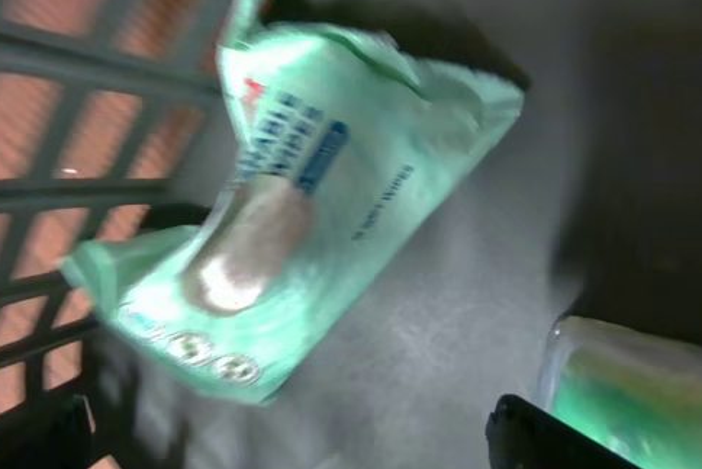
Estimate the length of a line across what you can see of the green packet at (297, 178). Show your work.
Real size ~ 10.8 cm
Edge pixels: (173, 371), (388, 38)
Size in pixels = sqrt((388 - 173)**2 + (371 - 38)**2) = 396 px
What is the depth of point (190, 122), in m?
0.131
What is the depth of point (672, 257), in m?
0.107
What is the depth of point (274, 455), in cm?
17.3
